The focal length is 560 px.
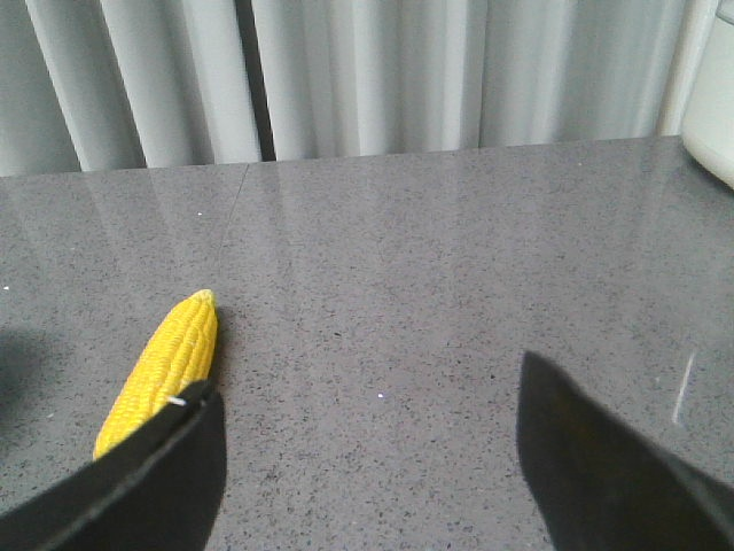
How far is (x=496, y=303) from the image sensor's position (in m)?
0.479

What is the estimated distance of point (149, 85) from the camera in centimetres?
70.7

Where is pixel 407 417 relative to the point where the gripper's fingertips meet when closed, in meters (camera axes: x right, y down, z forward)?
(0.027, 0.073, 0.267)

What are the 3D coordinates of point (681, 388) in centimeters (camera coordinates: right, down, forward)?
(21.9, 8.7, 39.2)

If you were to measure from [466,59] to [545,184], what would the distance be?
0.179 meters

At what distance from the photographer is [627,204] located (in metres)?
0.606

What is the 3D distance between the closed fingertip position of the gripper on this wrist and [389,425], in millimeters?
273

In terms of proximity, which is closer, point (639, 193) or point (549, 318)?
point (549, 318)

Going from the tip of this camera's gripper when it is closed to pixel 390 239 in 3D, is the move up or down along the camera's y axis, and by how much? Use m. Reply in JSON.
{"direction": "up", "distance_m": 0.055}

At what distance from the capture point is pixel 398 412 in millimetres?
387

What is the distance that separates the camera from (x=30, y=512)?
0.070 metres

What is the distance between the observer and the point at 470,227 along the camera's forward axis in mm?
585

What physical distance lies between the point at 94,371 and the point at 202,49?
1.367ft

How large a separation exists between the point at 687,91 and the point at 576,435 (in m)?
0.774

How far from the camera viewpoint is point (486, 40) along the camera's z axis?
69.2cm

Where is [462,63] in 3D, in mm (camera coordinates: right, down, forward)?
(120, -239, 685)

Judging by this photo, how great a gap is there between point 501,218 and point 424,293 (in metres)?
0.155

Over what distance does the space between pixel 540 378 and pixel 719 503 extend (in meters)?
0.041

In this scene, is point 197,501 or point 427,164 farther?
point 427,164

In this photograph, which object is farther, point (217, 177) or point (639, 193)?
point (217, 177)

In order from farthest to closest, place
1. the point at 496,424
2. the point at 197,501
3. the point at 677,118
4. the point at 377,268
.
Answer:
the point at 677,118 > the point at 377,268 > the point at 496,424 > the point at 197,501

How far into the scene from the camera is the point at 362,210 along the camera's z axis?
62.7cm

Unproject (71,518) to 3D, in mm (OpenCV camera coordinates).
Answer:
(-35, 31, 68)

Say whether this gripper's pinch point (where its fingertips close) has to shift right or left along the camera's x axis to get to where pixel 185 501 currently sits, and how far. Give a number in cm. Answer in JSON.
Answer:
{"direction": "left", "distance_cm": 3.2}

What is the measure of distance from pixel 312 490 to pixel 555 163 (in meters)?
0.518

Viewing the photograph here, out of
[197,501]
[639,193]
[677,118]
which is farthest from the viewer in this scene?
[677,118]

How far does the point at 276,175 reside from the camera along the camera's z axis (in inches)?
28.14
